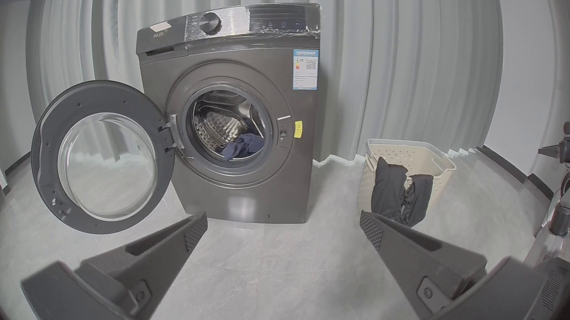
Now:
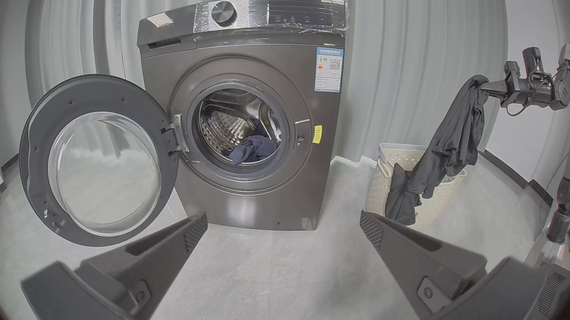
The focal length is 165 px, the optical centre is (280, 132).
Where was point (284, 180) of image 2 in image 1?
[271, 174]
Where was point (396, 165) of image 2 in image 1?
[380, 158]
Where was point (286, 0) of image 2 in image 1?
[265, 8]
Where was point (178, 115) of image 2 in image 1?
[174, 115]
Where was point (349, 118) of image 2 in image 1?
[341, 116]
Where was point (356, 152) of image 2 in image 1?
[350, 150]
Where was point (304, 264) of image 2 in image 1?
[293, 256]
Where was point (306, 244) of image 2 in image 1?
[296, 237]
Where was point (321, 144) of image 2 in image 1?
[303, 138]
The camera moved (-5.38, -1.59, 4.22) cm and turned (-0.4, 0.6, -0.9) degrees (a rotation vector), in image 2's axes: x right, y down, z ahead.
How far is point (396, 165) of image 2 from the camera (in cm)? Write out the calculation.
Match in image 1: (380, 158)
Lens distortion: too large to triangulate
Depth by eye: about 50.6 cm
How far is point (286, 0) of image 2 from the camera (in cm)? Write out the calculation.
Match in image 1: (265, 8)
Lens distortion: too large to triangulate
Depth by eye: about 32.5 cm
